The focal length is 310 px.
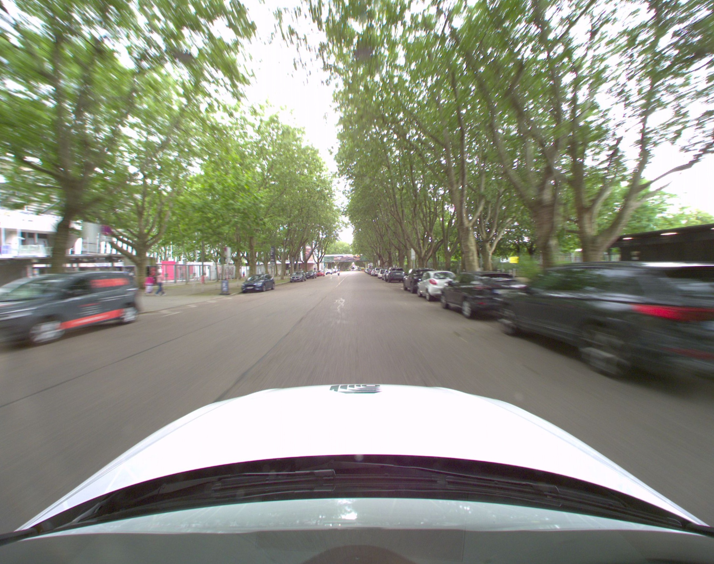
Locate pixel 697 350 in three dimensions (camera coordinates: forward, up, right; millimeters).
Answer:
(3676, -776, 3915)

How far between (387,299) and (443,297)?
3964 mm

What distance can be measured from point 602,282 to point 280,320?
7.88 metres

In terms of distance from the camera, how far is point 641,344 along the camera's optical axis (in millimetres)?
3995

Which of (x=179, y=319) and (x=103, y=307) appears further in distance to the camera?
(x=179, y=319)

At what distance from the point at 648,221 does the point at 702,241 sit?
1319 centimetres

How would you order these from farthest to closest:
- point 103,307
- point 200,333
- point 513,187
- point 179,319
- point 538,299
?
point 513,187, point 179,319, point 103,307, point 200,333, point 538,299

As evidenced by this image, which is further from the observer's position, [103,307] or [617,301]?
[103,307]

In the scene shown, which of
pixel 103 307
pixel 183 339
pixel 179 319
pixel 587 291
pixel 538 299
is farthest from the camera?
pixel 179 319

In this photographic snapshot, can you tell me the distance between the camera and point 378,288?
80.6ft

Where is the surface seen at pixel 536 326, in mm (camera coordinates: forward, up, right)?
(6169, -853, 3516)

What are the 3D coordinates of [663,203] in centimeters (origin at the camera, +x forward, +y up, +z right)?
(3058, 766, 3003)

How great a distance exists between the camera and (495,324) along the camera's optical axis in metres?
8.81

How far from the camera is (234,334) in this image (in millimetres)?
7772

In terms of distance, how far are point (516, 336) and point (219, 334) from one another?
716 cm

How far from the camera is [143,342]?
7257mm

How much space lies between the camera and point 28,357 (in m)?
6.20

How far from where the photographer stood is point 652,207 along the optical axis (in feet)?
102

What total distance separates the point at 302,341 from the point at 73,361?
4.26 m

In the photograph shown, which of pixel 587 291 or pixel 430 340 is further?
pixel 430 340

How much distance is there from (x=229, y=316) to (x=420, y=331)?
6781mm

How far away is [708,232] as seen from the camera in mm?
18573

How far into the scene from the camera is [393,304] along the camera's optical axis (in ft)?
46.6
